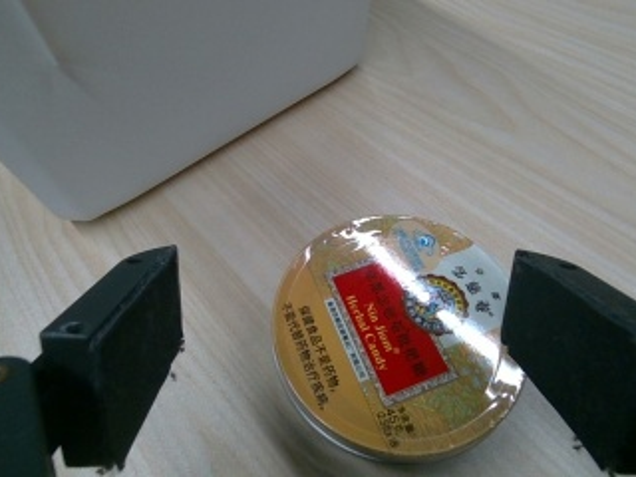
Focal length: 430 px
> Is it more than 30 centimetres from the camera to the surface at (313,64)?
no
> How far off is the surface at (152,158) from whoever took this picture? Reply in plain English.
In camera coordinates, the surface at (152,158) has a depth of 16.6 centimetres.
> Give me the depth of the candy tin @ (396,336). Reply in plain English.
The camera depth at the candy tin @ (396,336) is 11.7 centimetres.
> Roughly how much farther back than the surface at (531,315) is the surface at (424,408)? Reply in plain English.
The additional distance from the camera to the surface at (424,408), beyond the surface at (531,315), is 2.0 centimetres.
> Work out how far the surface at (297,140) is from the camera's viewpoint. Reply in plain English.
The surface at (297,140) is at a depth of 19.5 centimetres.
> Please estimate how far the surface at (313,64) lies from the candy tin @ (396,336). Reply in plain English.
distance from the surface at (313,64) to the candy tin @ (396,336) is roughly 12.9 centimetres
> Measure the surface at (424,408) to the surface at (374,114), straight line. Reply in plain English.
In the real scene, the surface at (424,408) and the surface at (374,114) are separated by 13.7 centimetres, point to point.
